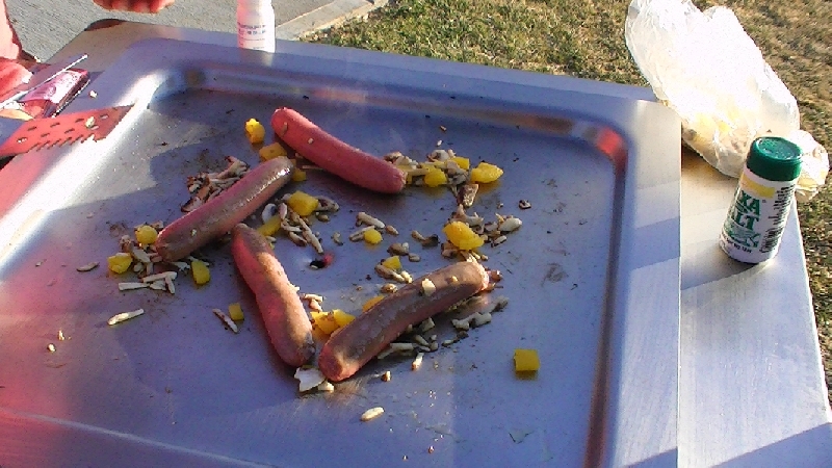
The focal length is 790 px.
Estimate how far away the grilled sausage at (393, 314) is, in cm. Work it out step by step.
Opposite edges: (319, 368), (479, 264)
Physical span ≈ 13.6 cm
Span in the image = √((479 - 319)² + (368 - 264)²) = 191 px
Depth = focal length · physical span / span in the image = 790 · 13.6 / 191 = 56.3 cm
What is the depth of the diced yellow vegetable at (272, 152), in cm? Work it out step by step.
Opposite edges: (259, 156), (284, 149)
Physical span ≈ 2.5 cm
Span in the image = √((284 - 259)² + (156 - 149)²) = 26 px
Depth = focal length · physical span / span in the image = 790 · 2.5 / 26 = 76.0 cm
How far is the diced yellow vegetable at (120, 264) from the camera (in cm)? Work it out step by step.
Opposite edges: (107, 261), (133, 261)
Physical span ≈ 2.0 cm
Span in the image = 133 - 107 = 26 px
Depth = focal length · physical span / span in the image = 790 · 2.0 / 26 = 60.8 cm
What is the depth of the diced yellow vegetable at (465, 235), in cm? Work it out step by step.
Opposite edges: (447, 223), (476, 250)
Physical span ≈ 3.2 cm
Span in the image = √((476 - 447)² + (250 - 223)²) = 40 px
Depth = focal length · physical span / span in the image = 790 · 3.2 / 40 = 63.2 cm
